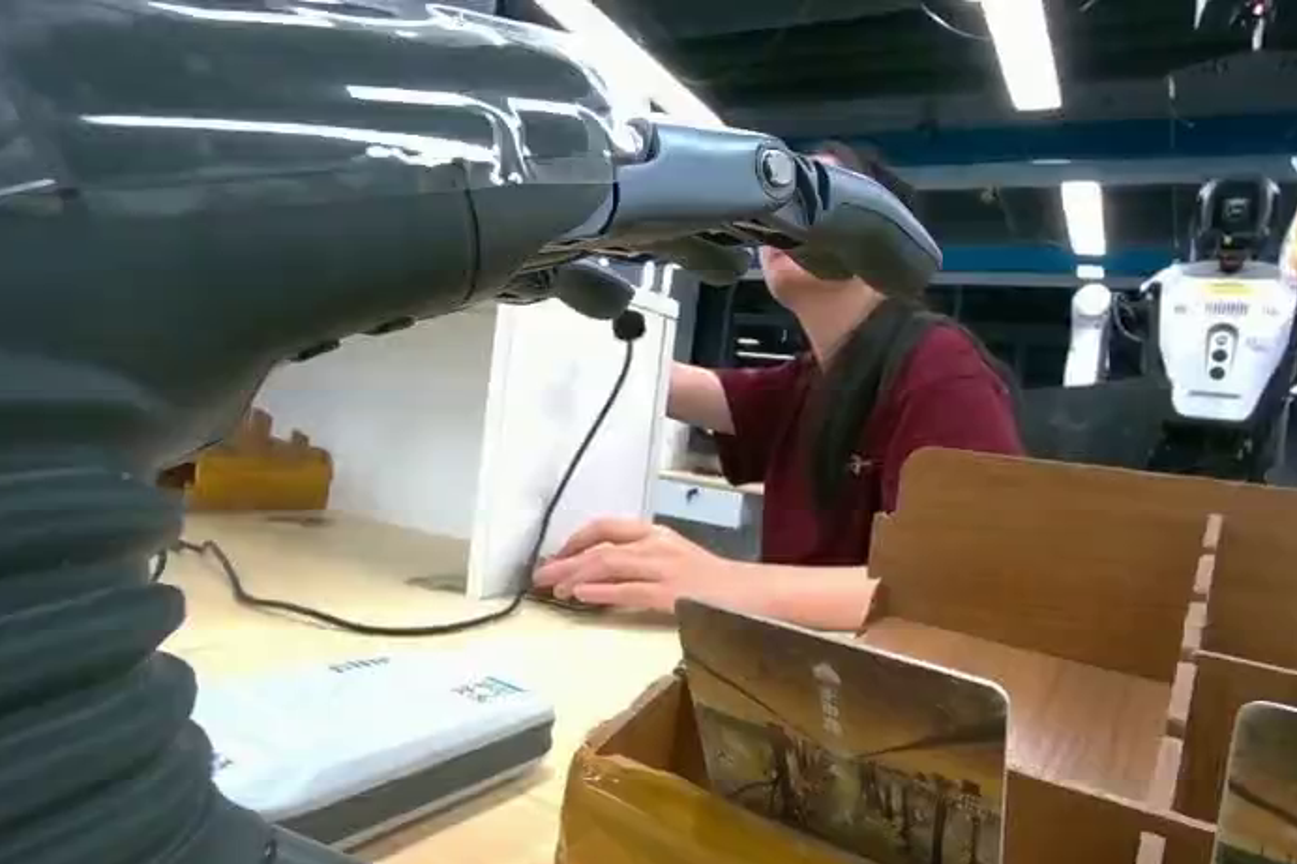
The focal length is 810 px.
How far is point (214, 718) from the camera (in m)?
0.249
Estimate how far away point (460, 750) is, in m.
0.266
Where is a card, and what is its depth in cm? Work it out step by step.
Location: (853, 735)
Edges: (694, 706), (1003, 797)
Size in the image = sqrt((1003 - 694)^2 + (797 - 706)^2) = 322 px
True size: about 5.5 cm
Depth = focal length * true size / size in the image = 810 * 5.5 / 322 = 13.8 cm
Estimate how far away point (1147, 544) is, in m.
0.248
